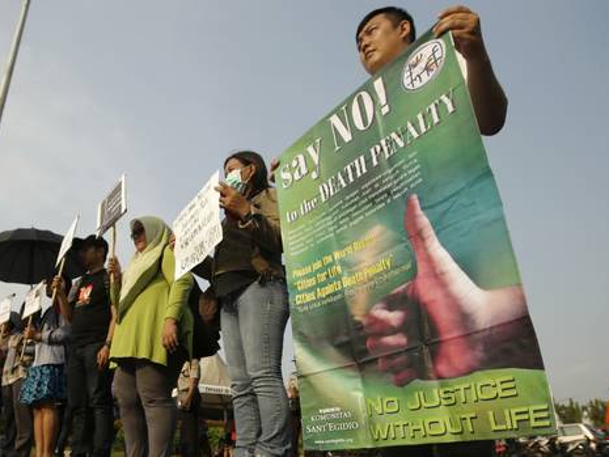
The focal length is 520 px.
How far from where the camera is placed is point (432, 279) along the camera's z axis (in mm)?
1877

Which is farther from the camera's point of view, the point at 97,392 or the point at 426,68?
the point at 97,392

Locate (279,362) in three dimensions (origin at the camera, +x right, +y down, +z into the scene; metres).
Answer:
(-0.13, 0.71, 2.79)

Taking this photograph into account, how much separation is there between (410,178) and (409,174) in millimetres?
20

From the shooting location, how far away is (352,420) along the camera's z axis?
212 cm

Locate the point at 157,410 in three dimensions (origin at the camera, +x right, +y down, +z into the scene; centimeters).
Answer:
(-93, 115, 324)

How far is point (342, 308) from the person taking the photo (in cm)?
226

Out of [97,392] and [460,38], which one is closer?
[460,38]

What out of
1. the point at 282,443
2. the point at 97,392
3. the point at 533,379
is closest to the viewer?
the point at 533,379

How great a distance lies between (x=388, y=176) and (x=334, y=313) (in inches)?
25.2

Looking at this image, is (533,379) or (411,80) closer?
(533,379)

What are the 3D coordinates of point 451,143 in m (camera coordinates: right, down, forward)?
(0.52, -0.30, 1.88)

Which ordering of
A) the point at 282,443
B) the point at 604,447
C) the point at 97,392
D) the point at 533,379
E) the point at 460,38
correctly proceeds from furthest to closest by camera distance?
1. the point at 604,447
2. the point at 97,392
3. the point at 282,443
4. the point at 460,38
5. the point at 533,379

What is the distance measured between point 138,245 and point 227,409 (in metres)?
15.0

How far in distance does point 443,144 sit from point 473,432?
3.19 feet

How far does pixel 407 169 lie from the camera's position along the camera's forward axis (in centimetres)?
204

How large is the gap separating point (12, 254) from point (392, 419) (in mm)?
7196

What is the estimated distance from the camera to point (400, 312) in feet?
6.52

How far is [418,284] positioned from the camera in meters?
1.93

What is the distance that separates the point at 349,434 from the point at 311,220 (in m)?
0.97

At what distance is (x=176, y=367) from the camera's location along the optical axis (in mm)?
3495

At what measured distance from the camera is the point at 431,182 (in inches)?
75.7

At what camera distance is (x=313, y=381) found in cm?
235
